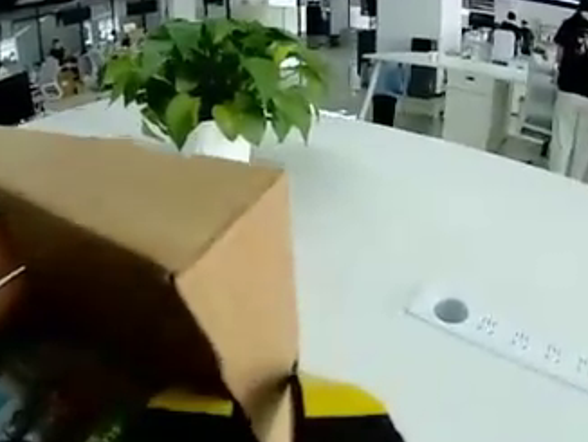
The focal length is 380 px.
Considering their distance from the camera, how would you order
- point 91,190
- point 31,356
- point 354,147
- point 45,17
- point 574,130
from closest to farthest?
1. point 91,190
2. point 31,356
3. point 354,147
4. point 574,130
5. point 45,17

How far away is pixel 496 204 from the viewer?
0.60 metres

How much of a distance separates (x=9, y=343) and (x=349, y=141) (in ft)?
2.60

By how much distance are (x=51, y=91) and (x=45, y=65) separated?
15.89 inches

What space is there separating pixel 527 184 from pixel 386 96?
3495 mm

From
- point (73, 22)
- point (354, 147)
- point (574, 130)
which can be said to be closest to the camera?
point (354, 147)

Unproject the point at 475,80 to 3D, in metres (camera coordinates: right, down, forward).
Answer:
(1.438, -1.069, 2.588)

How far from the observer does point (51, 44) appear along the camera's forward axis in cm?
484.1

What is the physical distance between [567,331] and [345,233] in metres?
0.33

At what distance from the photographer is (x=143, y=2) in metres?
5.49

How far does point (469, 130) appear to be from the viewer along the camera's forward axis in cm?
278.4

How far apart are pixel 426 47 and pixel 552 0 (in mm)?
2814

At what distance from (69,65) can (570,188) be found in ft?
19.36

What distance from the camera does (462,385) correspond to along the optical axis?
0.980 ft

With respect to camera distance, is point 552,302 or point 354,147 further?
point 354,147

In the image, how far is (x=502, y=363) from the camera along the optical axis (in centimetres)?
31.5

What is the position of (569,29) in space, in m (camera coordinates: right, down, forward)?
(1.867, -1.215, 1.798)

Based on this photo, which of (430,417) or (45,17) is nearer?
(430,417)

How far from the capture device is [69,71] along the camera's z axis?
174.84 inches

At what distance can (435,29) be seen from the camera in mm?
4565

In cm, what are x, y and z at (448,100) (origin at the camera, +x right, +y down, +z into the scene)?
(127.1, -96.0, 280.7)

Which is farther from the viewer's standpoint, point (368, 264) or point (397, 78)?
point (397, 78)

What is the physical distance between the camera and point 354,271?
0.45 meters
